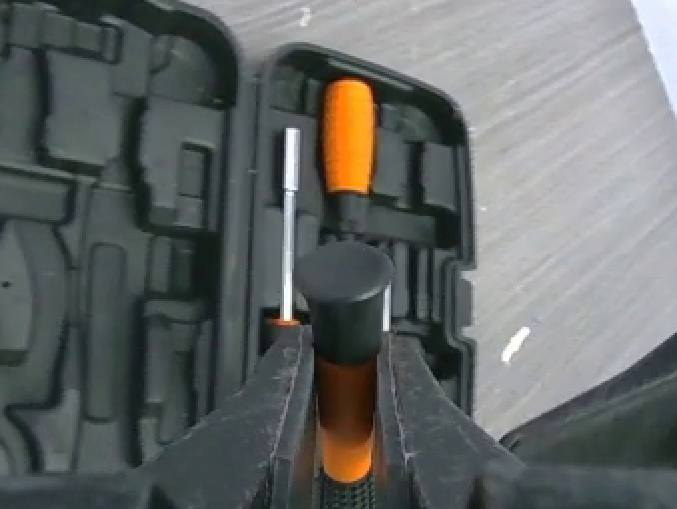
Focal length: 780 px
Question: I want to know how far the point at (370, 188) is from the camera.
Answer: About 42.9 cm

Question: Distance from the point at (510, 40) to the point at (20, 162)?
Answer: About 35.2 cm

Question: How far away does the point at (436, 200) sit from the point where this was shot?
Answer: About 45.3 cm

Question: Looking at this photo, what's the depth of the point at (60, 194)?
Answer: About 34.8 cm

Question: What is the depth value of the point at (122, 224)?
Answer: About 36.3 cm

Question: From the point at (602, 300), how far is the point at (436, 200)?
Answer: About 19.2 cm

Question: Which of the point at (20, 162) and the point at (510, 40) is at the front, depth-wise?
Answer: The point at (20, 162)

